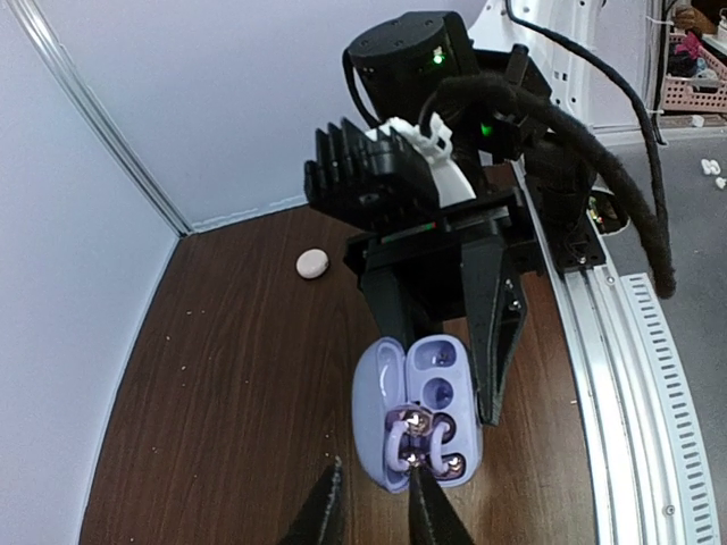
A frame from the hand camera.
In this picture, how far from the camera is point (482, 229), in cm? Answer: 16.7
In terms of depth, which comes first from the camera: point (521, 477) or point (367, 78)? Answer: point (367, 78)
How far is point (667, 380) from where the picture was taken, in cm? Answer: 31.5
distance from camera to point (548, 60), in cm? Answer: 24.8
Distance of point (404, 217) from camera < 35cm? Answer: Yes.
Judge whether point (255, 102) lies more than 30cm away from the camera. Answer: Yes.
